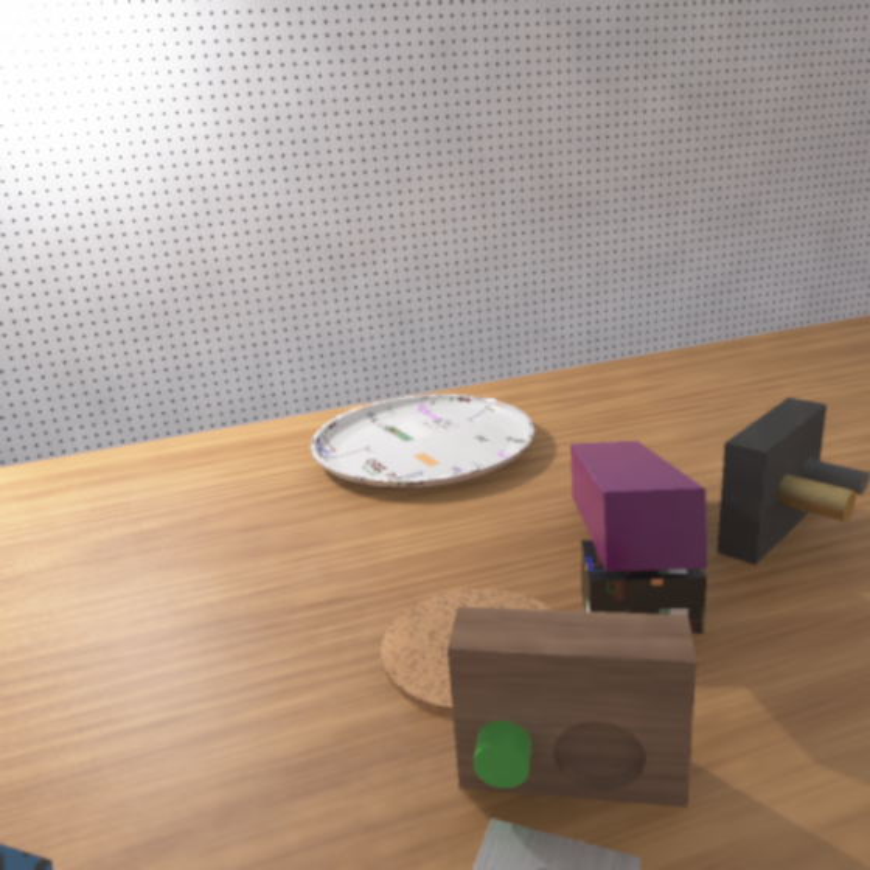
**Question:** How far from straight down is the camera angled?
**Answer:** Approximately 68°

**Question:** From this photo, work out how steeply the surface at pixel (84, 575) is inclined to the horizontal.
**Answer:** Approximately 0°

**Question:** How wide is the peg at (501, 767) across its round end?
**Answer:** Approximately 0.02 m

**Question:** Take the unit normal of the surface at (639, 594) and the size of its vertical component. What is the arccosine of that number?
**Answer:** Approximately 90°

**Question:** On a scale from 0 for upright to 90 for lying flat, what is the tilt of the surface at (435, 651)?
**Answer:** Approximately 90°

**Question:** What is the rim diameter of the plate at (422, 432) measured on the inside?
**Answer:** Approximately 0.16 m

